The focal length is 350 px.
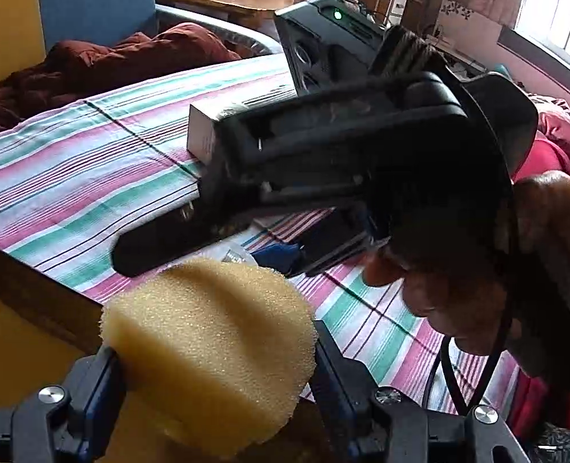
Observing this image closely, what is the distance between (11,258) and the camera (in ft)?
0.441

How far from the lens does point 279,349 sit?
9.8 centimetres

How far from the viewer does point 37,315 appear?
0.547 feet

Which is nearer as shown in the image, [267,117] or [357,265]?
[267,117]

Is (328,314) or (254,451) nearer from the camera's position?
(254,451)

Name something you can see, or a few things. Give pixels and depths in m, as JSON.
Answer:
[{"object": "brown cloth", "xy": [83, 75], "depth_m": 0.548}, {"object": "yellow sponge", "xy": [215, 349], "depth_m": 0.092}]

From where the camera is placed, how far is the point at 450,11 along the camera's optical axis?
2.166 metres

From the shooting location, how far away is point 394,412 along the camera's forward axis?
7.4 centimetres

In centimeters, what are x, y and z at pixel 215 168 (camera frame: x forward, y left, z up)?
(10.1, 2.0, 1.9)

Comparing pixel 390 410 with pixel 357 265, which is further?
pixel 357 265

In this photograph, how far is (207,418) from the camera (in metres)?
0.088

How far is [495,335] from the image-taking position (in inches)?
4.63

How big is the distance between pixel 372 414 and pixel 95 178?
28.3cm

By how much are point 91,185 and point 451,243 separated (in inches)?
10.65

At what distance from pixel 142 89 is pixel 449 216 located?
0.432 m

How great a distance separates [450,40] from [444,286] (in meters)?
2.978

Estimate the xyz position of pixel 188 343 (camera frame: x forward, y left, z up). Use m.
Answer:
(0.090, 0.026, -0.031)

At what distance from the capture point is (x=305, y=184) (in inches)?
4.01
